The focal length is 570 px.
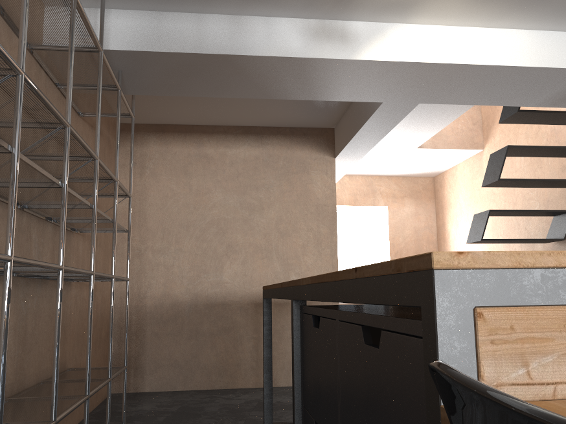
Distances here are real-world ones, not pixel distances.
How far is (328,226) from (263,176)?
82cm

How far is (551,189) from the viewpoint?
18.0 ft

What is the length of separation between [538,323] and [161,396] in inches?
189

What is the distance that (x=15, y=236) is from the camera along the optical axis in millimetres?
2814

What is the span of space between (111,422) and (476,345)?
387 centimetres

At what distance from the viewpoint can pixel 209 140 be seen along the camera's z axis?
578cm

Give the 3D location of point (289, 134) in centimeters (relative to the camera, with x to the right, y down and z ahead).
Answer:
(6, -80, 588)

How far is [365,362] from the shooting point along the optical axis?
125cm

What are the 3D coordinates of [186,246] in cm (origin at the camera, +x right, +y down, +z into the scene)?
(-93, 34, 560)

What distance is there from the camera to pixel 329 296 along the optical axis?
153cm

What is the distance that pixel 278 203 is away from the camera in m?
5.76

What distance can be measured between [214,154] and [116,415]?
8.49ft

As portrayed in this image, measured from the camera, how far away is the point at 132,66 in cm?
348

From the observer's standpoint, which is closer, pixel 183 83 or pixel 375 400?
pixel 375 400

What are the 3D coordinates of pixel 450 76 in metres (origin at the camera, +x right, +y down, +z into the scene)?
(1.08, -0.88, 3.67)

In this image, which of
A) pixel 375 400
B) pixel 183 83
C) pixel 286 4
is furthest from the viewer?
pixel 183 83

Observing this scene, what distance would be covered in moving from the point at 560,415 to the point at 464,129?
7.09 metres

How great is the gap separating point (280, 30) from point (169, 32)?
0.64 metres

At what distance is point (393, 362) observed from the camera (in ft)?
3.45

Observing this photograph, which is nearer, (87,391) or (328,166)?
(87,391)

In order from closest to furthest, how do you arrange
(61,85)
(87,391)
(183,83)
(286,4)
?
(87,391) → (286,4) → (61,85) → (183,83)

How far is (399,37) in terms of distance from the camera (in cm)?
344

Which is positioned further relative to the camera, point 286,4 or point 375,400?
point 286,4
